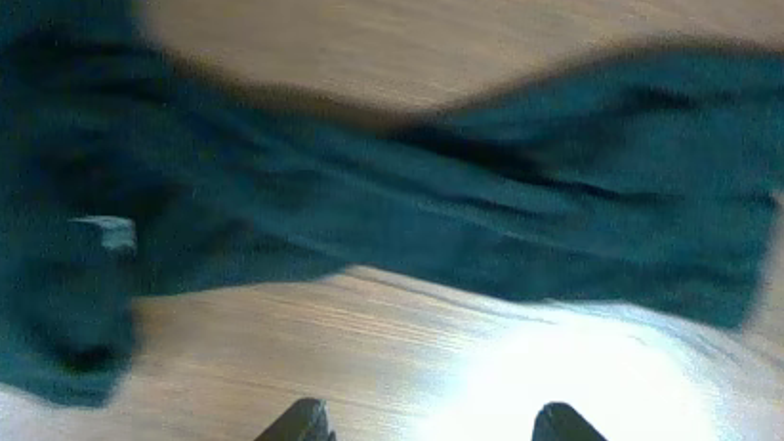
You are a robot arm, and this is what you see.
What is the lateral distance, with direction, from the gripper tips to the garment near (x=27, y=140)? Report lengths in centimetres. 19.7 cm to the left
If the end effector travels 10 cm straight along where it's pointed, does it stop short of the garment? Yes
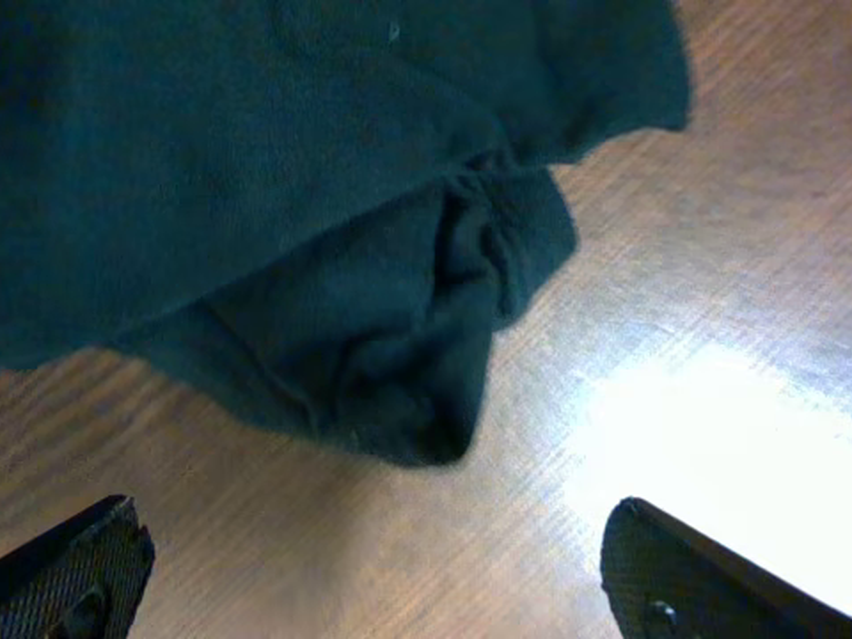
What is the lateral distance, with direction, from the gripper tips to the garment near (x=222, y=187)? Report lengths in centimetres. 3.6 cm to the left
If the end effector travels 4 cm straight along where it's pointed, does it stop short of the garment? Yes
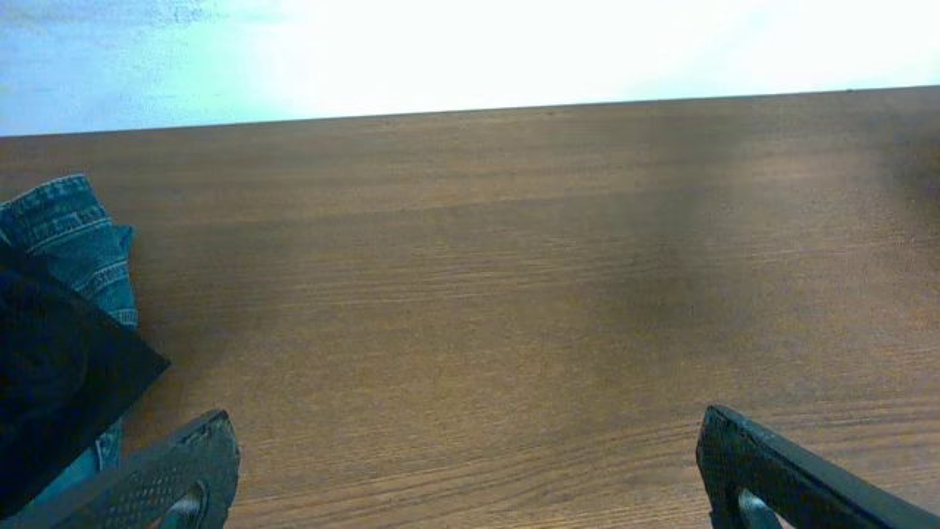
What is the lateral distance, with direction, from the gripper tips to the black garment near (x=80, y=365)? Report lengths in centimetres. 21.8 cm to the left
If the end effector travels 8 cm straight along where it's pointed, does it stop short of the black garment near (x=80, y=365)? Yes
